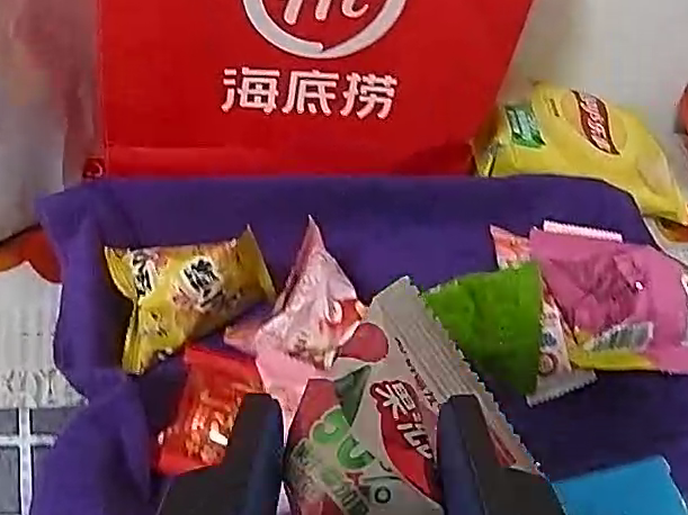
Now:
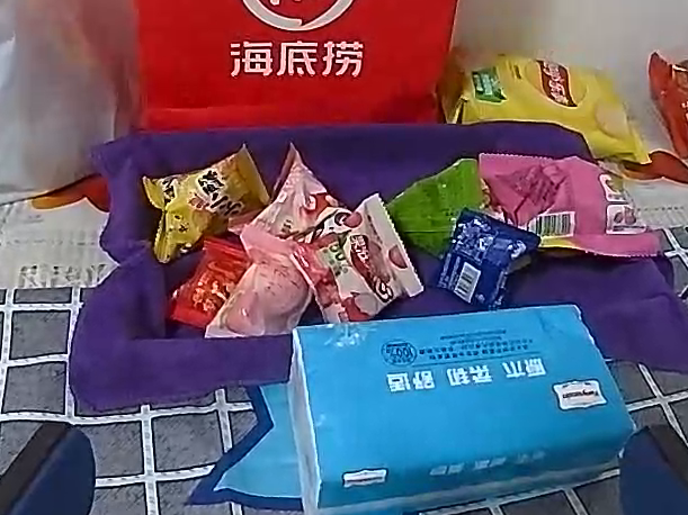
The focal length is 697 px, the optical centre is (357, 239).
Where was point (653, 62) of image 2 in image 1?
[686, 94]
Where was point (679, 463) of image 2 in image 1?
on the gripper
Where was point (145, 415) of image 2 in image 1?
out of view
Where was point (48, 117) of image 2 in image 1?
out of view
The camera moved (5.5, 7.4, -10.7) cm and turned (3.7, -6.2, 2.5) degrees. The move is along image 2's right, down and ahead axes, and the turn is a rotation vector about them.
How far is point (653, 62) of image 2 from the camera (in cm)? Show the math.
Same point in image 1: (686, 94)
Lens distortion: too large to triangulate
Depth by eye ~ 66.5 cm
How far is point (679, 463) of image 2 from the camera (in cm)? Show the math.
Same point in image 1: it moves with the camera, so can't triangulate
Depth by eye ~ 9.3 cm
